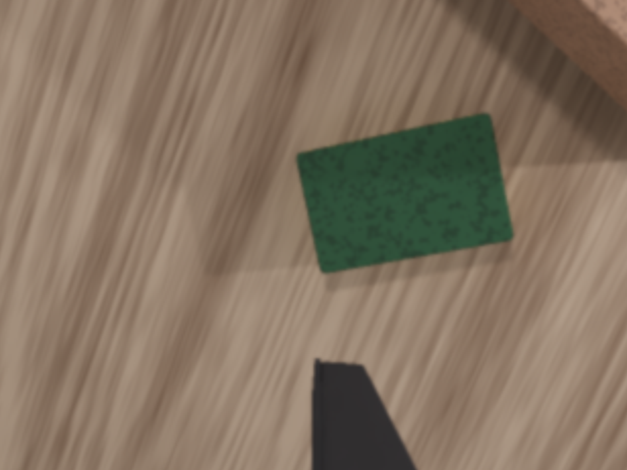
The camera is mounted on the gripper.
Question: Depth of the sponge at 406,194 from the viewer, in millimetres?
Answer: 339 mm

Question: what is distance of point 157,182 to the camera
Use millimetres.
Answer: 387 mm

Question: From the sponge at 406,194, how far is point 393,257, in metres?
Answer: 0.029 m

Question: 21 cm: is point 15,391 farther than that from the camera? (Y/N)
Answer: Y

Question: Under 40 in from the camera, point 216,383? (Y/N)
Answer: Y

